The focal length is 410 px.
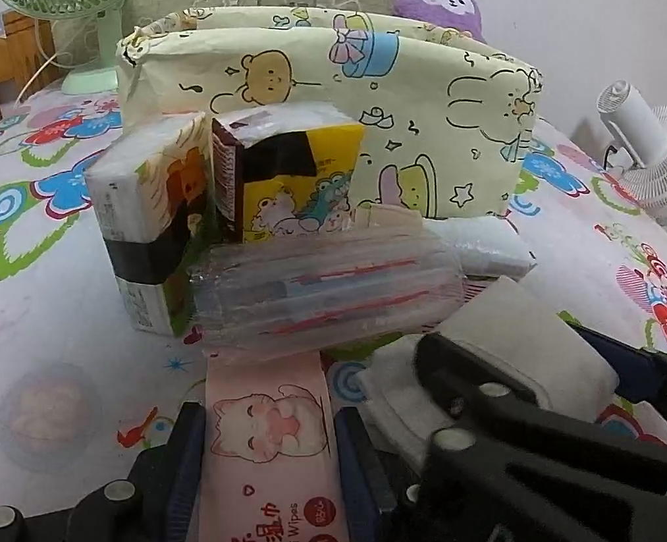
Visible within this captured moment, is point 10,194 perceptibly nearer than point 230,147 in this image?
No

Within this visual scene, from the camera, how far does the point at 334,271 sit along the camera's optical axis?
0.479 feet

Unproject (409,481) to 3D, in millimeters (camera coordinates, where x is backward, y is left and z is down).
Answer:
(-80, -18, 45)

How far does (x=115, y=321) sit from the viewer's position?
148mm

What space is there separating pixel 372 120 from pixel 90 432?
16.6 cm

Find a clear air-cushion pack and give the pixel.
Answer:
[322, 293]

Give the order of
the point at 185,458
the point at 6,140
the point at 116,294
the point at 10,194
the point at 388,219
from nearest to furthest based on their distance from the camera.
the point at 185,458 → the point at 116,294 → the point at 388,219 → the point at 10,194 → the point at 6,140

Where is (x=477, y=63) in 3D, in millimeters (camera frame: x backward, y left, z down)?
(-157, -67, -93)

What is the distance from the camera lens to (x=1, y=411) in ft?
0.35

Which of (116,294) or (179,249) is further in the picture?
(116,294)

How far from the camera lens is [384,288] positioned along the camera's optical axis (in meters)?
0.15

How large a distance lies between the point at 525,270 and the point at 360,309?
9.7 centimetres

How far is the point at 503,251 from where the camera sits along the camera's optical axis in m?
0.19

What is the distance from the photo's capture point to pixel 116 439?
11.0 centimetres

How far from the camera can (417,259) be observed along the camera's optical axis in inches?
6.14

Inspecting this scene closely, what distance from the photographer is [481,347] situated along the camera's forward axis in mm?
133

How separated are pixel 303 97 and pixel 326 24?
0.508 ft

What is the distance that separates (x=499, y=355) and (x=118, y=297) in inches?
6.06
